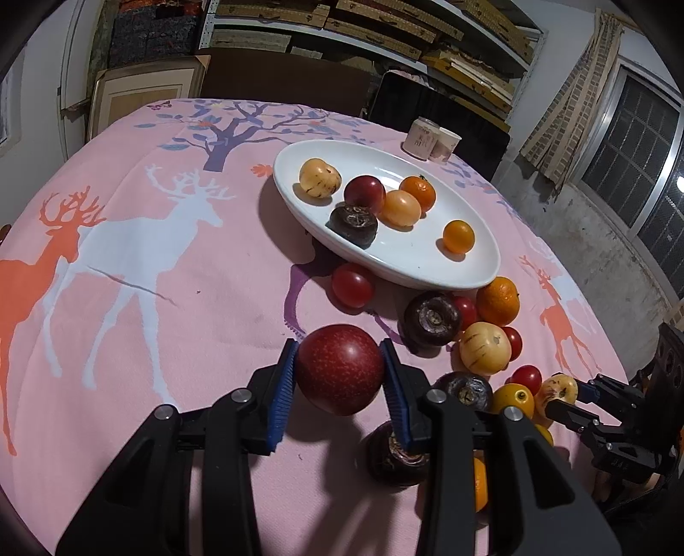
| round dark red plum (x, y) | (x=340, y=369) |
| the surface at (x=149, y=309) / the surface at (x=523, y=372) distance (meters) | 0.270 |
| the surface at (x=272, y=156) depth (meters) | 0.299 |
